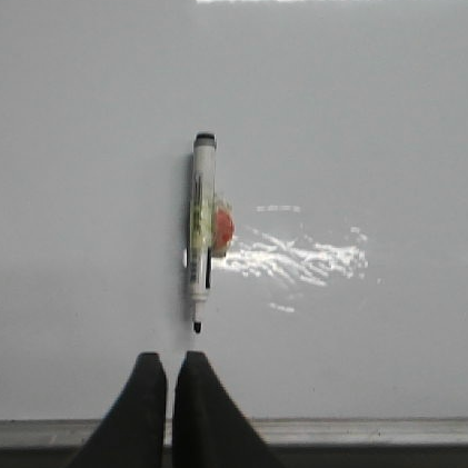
Q: Tell me the sideways distance I'd have to cover to line up with the marker at pixel (202, 228).
A: Looks like 0.023 metres to the right.
Q: Depth reading at the marker at pixel (202, 228)?
A: The camera is 0.359 metres from the marker at pixel (202, 228).
